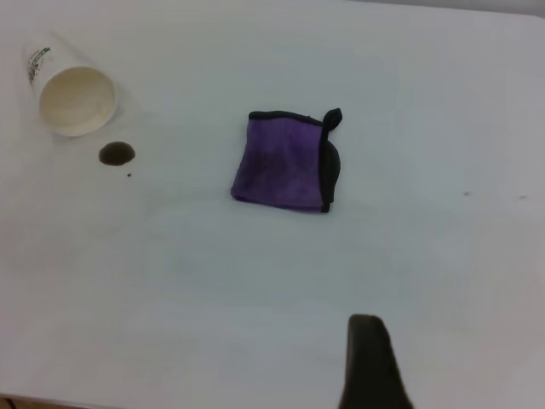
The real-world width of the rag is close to 4.3 inches.
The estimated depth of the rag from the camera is 22.8 inches.
